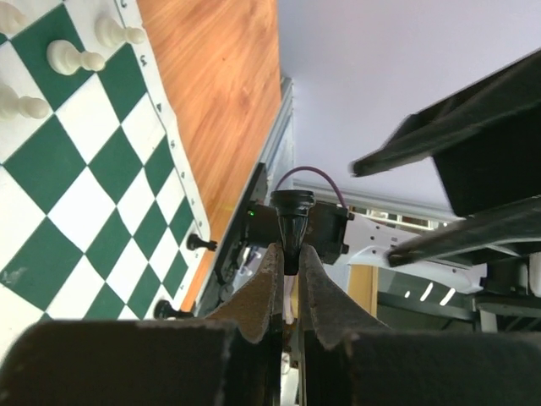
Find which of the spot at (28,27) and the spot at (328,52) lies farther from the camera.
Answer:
I think the spot at (328,52).
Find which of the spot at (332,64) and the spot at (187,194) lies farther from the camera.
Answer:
I think the spot at (332,64).
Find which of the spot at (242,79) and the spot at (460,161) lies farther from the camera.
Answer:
I think the spot at (242,79).
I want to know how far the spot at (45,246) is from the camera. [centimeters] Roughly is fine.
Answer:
It's about 20 cm away.
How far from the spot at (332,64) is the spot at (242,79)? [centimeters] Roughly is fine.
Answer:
28 cm
